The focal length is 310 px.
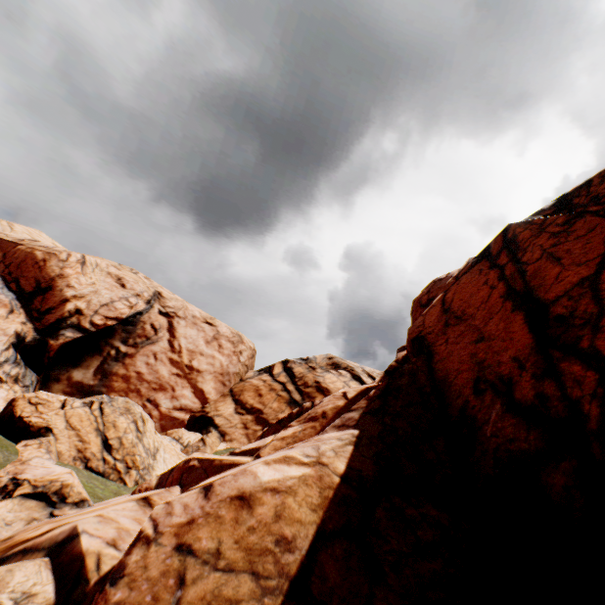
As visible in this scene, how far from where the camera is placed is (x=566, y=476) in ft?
23.5

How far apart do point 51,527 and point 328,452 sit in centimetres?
834

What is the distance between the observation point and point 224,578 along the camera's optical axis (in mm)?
5435

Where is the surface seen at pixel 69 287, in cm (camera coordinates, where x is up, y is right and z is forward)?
(132, -2112, 2820)

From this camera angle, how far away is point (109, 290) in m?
31.1

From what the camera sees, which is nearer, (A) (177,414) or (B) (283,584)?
(B) (283,584)

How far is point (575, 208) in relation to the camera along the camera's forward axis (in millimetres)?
11900

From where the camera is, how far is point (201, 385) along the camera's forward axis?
1378 inches

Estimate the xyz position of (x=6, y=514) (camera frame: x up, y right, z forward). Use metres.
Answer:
(-7.24, -10.10, 10.48)

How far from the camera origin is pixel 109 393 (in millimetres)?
29785

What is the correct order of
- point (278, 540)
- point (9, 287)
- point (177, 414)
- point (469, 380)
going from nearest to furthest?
point (278, 540) → point (469, 380) → point (9, 287) → point (177, 414)

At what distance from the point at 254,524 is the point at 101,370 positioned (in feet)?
99.5

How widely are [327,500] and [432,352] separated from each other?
7483mm

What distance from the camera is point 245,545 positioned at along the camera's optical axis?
232 inches

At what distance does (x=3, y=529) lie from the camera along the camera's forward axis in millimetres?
9940

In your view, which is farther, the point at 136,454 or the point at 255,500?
the point at 136,454

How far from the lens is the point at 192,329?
1473 inches

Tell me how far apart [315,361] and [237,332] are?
1244cm

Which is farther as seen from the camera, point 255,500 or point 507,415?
point 507,415

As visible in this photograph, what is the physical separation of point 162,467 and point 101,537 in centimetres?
1454

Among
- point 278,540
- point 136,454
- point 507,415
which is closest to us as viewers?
point 278,540

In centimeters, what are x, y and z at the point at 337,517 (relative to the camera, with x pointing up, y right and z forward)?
(-480, 77, 693)

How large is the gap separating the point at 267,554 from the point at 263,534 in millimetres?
344
